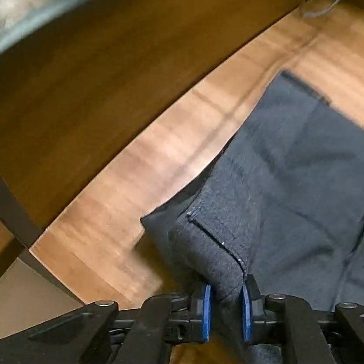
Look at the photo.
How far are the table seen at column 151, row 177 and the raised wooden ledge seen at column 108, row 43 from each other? 10 cm.
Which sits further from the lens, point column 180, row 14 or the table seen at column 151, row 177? The table seen at column 151, row 177.
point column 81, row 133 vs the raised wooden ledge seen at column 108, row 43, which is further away Point column 81, row 133.
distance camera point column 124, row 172 23 cm.
